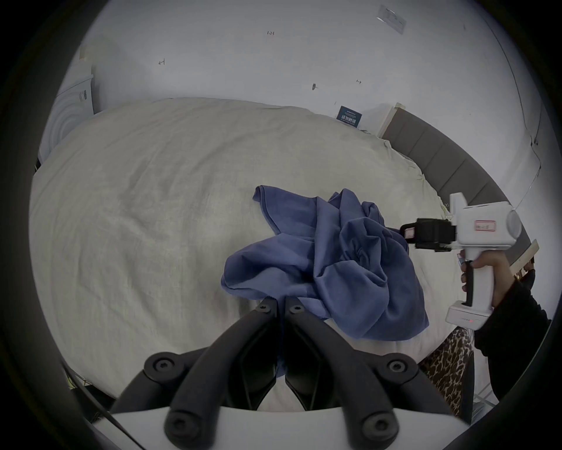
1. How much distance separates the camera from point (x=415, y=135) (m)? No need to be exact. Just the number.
0.66
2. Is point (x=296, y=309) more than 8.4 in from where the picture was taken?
no
